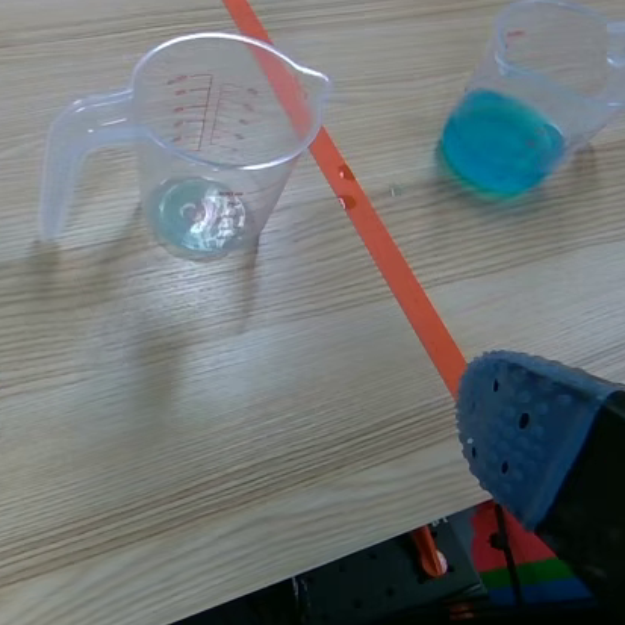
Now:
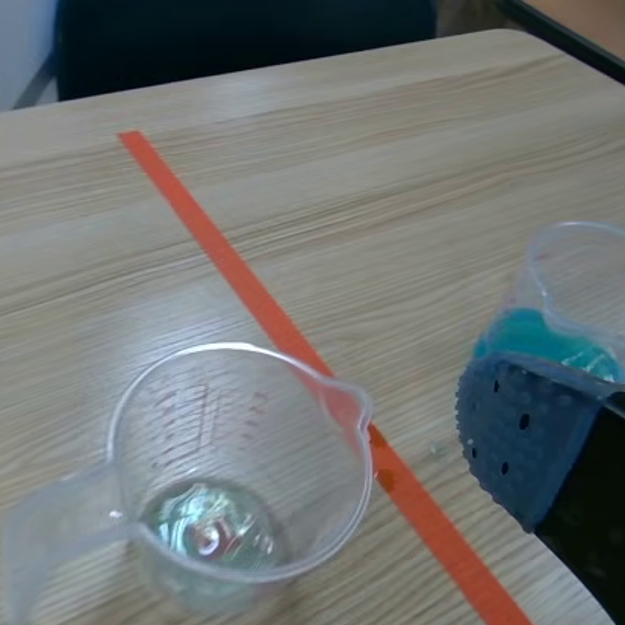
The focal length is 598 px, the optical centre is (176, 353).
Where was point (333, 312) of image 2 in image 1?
[334, 81]
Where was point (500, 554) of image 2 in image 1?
[422, 262]
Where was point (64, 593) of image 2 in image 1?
[84, 230]
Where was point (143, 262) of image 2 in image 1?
[176, 18]
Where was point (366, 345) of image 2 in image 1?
[356, 109]
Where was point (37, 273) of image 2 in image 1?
[84, 13]
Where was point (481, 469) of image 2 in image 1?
on the gripper
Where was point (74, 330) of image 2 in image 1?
[112, 61]
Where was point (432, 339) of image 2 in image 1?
[413, 114]
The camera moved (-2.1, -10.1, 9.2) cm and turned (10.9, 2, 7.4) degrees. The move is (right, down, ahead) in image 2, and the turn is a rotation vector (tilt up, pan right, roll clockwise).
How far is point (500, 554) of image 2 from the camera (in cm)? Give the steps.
Match in image 1: (422, 262)
Lens distortion: small
Without the rotation = (422, 262) rotated by (-10.9, -2, -7.4) degrees = (388, 348)
Parallax in y = 348 - 554 = -206 px
Pixels from centre = 348 - 353 = -5 px
Depth = (focal length × move down - pixels from centre × move ahead) / parallax = (598 × (-10.1) - (-5) × 9.2) / (-206) = (-6039.8 - (-46)) / (-206) = -5993.8 / (-206) = 29.1 cm
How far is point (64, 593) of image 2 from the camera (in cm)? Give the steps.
Match in image 1: (84, 230)
Lens distortion: small
Without the rotation = (84, 230) rotated by (-10.9, -2, -7.4) degrees = (57, 359)
Parallax in y = 359 - 593 = -234 px
Pixels from centre = 359 - 353 = 6 px
Depth = (focal length × move down - pixels from centre × move ahead) / parallax = (598 × (-10.1) - 6 × 9.2) / (-234) = (-6039.8 - 55.2) / (-234) = -6095 / (-234) = 26.0 cm
